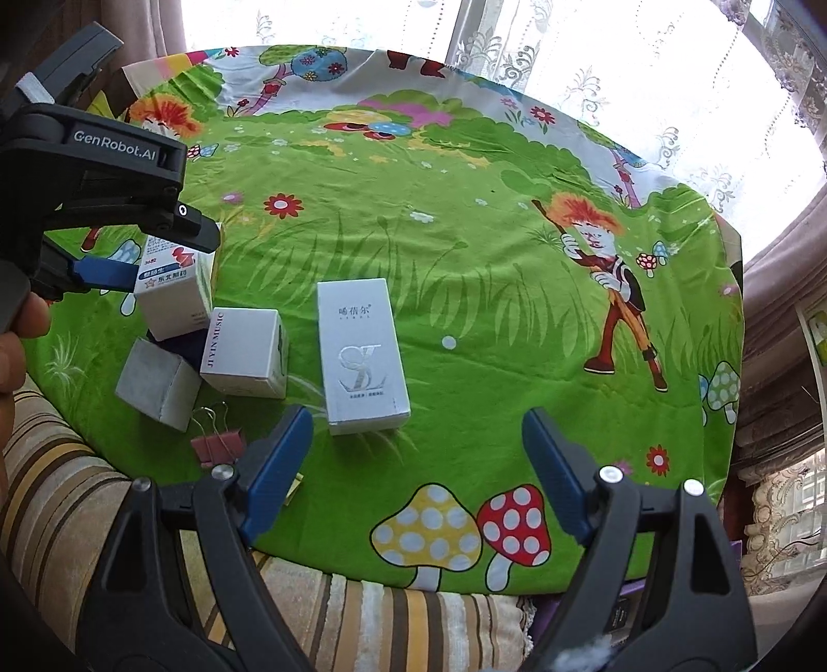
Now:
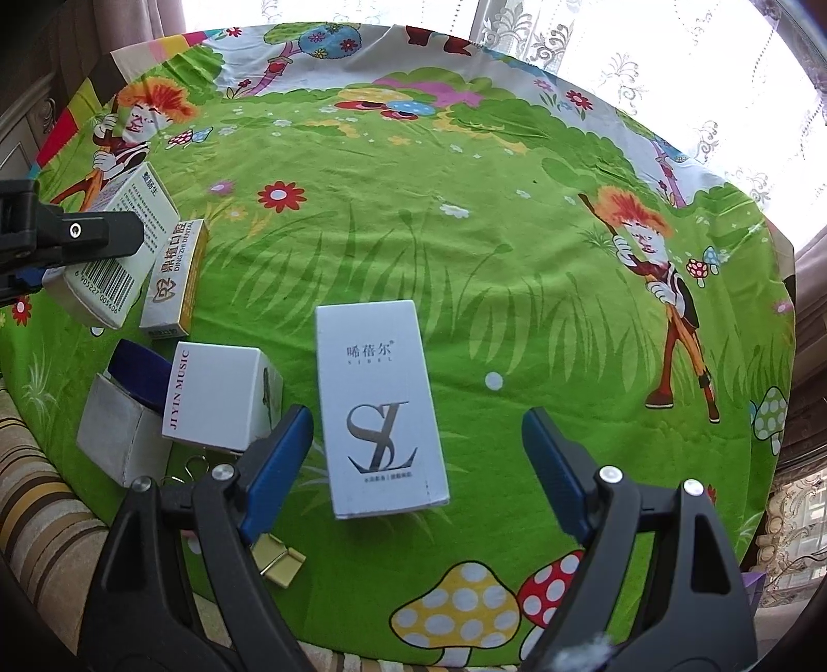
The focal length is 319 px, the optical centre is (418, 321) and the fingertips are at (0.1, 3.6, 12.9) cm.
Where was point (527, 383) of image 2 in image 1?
[476, 345]
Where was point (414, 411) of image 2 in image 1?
[385, 352]
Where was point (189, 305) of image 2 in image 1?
[213, 287]
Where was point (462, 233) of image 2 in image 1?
[427, 234]
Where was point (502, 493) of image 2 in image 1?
[458, 428]
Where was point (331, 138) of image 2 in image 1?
[322, 157]
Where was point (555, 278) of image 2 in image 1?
[503, 267]
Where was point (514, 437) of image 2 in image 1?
[466, 385]
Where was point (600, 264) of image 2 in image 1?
[546, 257]
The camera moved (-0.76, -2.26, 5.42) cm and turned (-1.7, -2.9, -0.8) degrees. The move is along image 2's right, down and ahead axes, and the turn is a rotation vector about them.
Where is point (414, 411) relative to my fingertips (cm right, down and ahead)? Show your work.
Match in image 1: (385, 352)
Lens distortion: small
Without the rotation = (385, 352) rotated by (1.7, 2.9, 0.8) degrees = (401, 342)
Disparity in y = 342 − 411 = -69 px
Pixels from centre = 342 − 321 = 21 px
Depth = (focal length × move down − pixels from centre × move ahead) / disparity = (319 × (-2.26) − 21 × 5.42) / (-69) = (-720.94 − 113.82) / (-69) = -834.76 / (-69) = 12.1 cm
Right of the camera = (x − centre x) × depth / focal length = (414 − 418) × 12.1 / 319 = -0.2 cm
Down from the camera = (y − centre y) × depth / focal length = (411 − 321) × 12.1 / 319 = 3.4 cm
Offset = (right, down, depth) − fingertips = (-0.2, 3.4, 12.1) − (0.1, 3.6, 12.9) = (-0.3, -0.2, -0.8) cm
If I closed now, would that point be between the fingertips? yes
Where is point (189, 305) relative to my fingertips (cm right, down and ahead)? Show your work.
Match in image 1: (213, 287)
Lens distortion: too large to triangulate
Estimated depth ≈ 14.7 cm
Right of the camera ≈ -13.0 cm
Down from the camera ≈ -0.9 cm
Offset = (right, down, depth) − fingertips = (-13.0, -0.9, 14.7) − (0.1, 3.6, 12.9) = (-13.1, -4.5, 1.8) cm
If I closed now, would that point be between the fingertips? no
